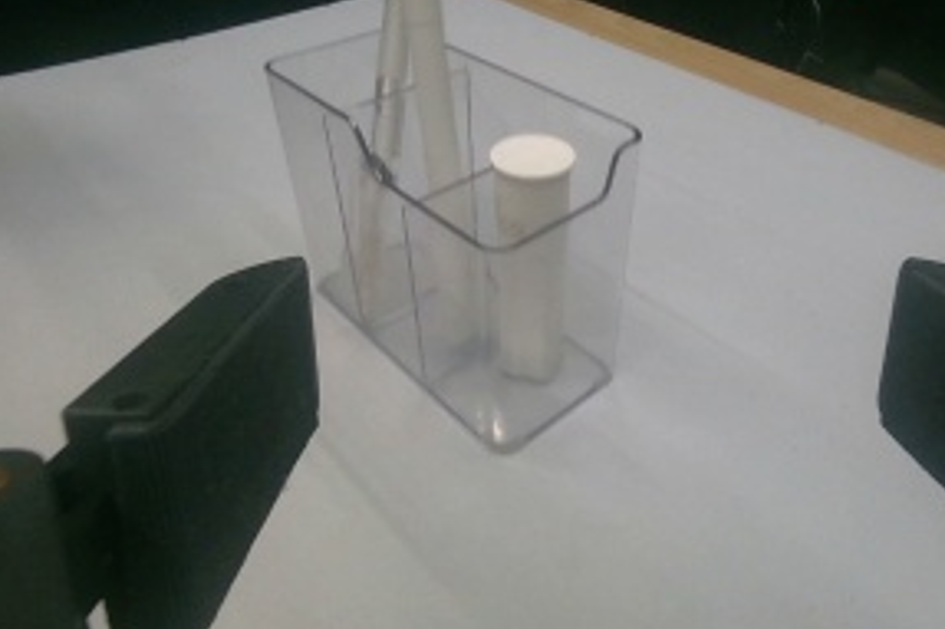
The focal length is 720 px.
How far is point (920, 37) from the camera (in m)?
1.844
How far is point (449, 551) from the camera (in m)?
0.215
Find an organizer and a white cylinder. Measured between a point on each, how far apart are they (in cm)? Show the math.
Organizer: at (469, 291), depth ≈ 20.7 cm
White cylinder: at (531, 159), depth ≈ 22.1 cm
Gap in the image plane ≈ 4.4 cm
Depth gap = 22.1 - 20.7 = 1.4 cm
Total distance = sqrt(gap in the image plane^2 + depth gap^2) = sqrt(4.4^2 + 1.4^2) = 4.6 cm
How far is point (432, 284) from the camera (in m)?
0.221
